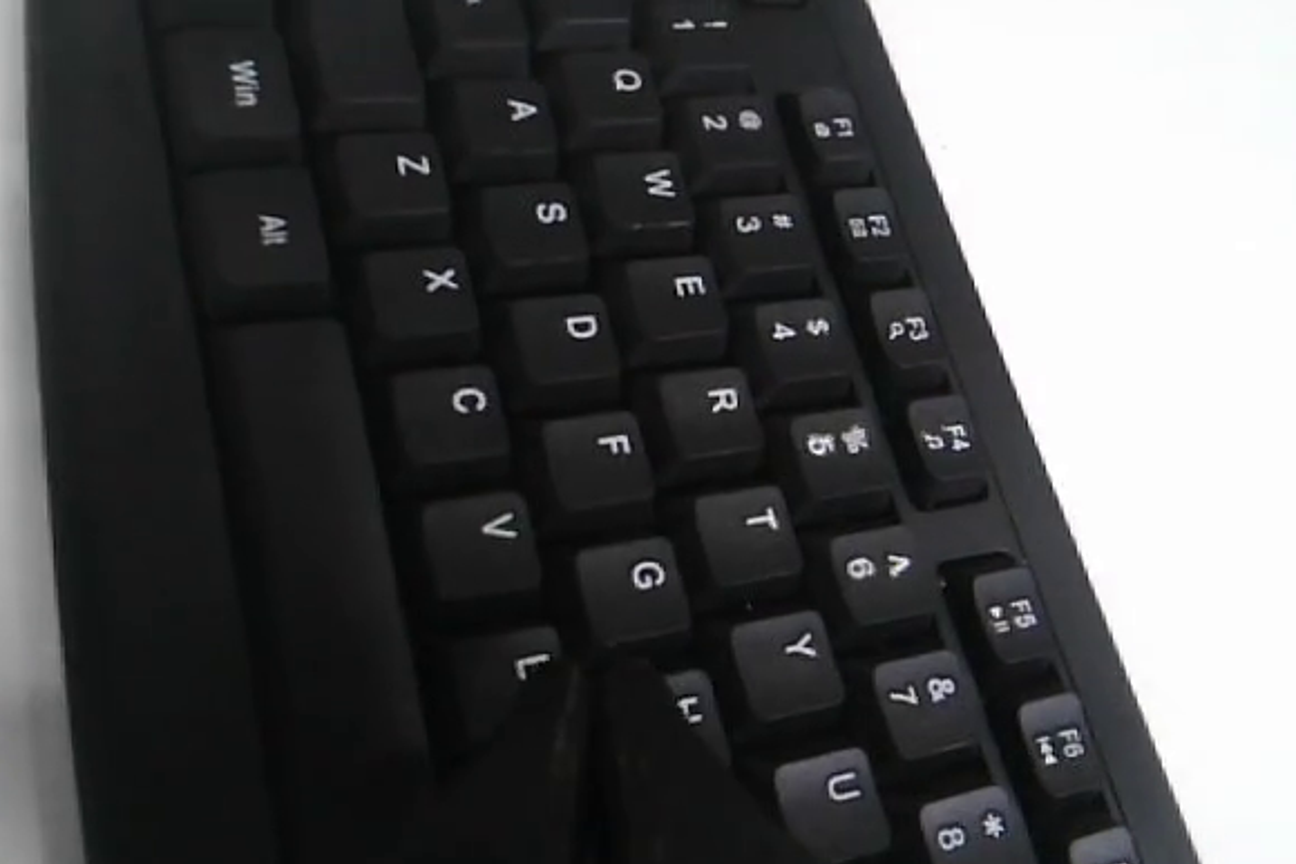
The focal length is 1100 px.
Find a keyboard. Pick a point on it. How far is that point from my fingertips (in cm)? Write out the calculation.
Where the fingertips would meet: pixel (594, 800), depth ≈ 12.0 cm
Keyboard: pixel (494, 340), depth ≈ 15.9 cm
Forward = object depth − fingertip depth = 15.9 − 12.0 = 3.9 cm
Right of the fingertips ≈ -1.4 cm
Down from the fingertips ≈ -5.5 cm
Distance = √(forward² + right² + down²) = √(3.9² + (-1.4)² + (-5.5)²) = 6.9 cm
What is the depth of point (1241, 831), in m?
0.19
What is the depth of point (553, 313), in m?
0.16
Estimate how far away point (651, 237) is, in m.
0.17
